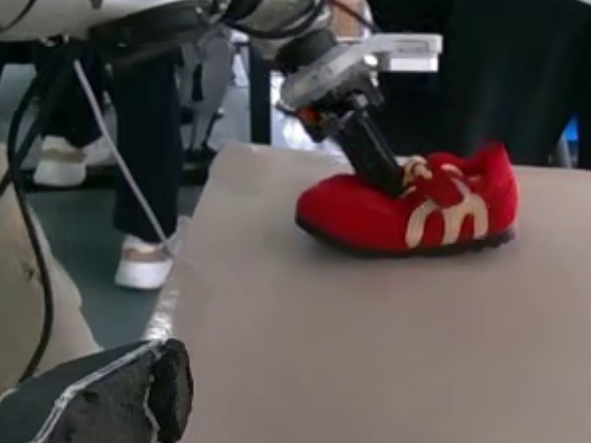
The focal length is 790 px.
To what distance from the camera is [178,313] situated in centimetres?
50.6

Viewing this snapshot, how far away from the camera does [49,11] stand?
38.1 cm

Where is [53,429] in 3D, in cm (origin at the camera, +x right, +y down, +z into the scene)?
(-2.2, 1.9, 7.3)

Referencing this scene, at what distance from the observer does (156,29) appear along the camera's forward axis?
1.431 ft

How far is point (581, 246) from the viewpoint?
1.924 feet

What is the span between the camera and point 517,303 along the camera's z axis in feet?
1.722

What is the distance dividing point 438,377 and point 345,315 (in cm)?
7.9

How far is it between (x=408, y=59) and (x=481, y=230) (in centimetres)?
13.5

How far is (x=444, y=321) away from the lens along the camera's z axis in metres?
0.506

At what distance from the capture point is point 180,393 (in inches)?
3.98

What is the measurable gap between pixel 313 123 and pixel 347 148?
4.1cm

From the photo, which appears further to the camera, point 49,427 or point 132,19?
point 132,19

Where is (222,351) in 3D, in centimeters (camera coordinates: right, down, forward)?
(-4.3, 7.8, 47.6)

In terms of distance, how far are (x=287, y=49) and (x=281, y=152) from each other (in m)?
0.164

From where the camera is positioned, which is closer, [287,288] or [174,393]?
[174,393]

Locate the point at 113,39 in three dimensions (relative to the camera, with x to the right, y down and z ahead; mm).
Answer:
(-94, -95, 434)

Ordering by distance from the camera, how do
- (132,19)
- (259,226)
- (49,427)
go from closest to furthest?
1. (49,427)
2. (132,19)
3. (259,226)

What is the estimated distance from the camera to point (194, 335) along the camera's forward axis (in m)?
0.488

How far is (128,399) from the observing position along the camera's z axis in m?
0.089

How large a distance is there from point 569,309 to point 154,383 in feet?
1.541

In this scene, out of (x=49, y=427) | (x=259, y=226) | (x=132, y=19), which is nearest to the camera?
(x=49, y=427)

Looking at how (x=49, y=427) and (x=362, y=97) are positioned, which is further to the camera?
(x=362, y=97)

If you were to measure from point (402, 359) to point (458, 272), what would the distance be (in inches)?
4.17
